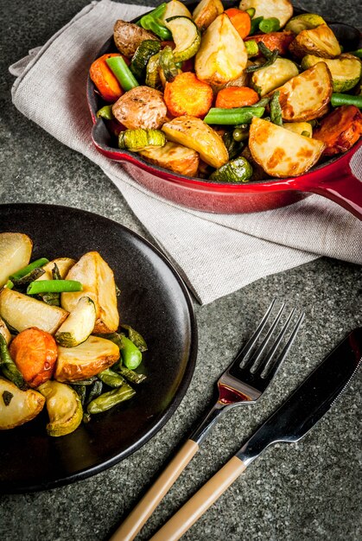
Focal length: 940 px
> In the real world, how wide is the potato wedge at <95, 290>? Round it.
about 4 cm
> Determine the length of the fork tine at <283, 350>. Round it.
about 5 cm
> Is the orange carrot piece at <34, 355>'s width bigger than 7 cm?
no
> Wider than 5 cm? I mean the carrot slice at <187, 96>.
no
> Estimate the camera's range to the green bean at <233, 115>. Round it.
about 67 cm
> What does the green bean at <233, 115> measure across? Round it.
about 1 cm
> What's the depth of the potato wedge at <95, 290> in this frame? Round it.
about 61 cm
